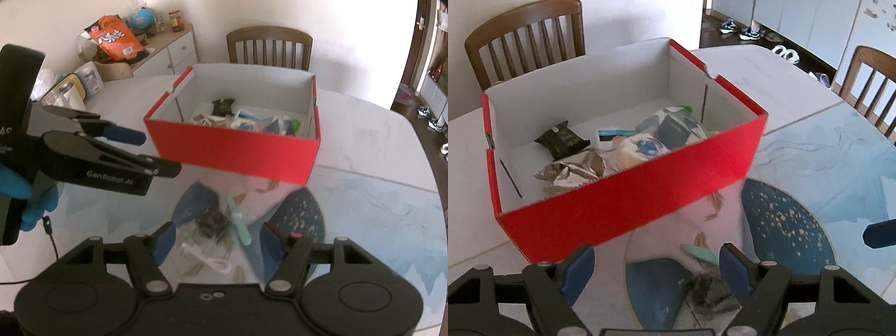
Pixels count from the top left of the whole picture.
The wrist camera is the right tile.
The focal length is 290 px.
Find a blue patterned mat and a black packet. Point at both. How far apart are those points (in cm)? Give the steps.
Blue patterned mat: at (834, 170), depth ≈ 38.3 cm
Black packet: at (562, 141), depth ≈ 36.5 cm
Gap across the image ≈ 39.9 cm
Depth gap = 38.3 − 36.5 = 1.8 cm
Total distance = √(gap across the image² + depth gap²) = √(39.9² + 1.8²) = 39.9 cm
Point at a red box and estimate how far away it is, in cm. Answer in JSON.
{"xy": [629, 193], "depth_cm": 25.9}
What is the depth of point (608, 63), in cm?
38.2
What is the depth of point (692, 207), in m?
0.340
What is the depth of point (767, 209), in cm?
33.9
